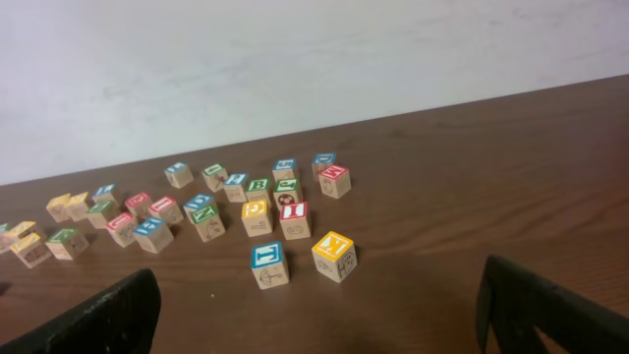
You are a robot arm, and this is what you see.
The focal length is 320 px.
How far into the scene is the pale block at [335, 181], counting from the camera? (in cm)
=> 40.1 centimeters.
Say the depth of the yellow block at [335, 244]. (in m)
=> 0.302 meters.
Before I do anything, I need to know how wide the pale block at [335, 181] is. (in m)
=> 0.040 meters.
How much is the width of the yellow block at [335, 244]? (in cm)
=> 2.7 centimeters.
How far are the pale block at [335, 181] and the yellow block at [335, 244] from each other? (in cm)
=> 11.5 centimeters.
